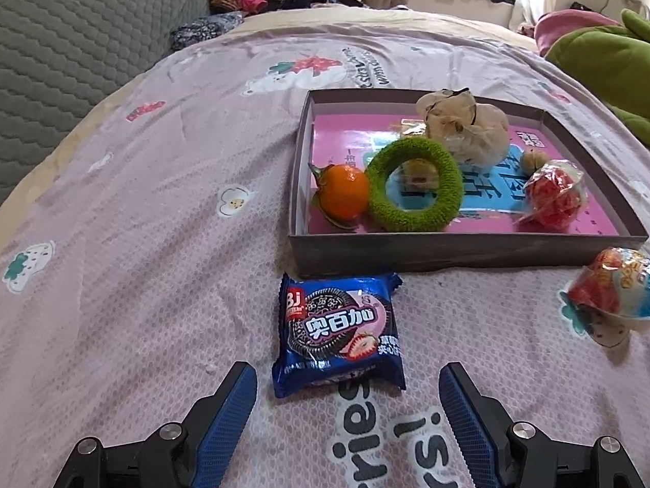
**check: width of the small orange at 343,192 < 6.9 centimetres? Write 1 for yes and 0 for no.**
1

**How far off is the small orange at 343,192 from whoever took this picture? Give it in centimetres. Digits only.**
19.6

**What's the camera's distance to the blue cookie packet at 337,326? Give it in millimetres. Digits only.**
153

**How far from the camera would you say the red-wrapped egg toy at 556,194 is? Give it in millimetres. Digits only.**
186

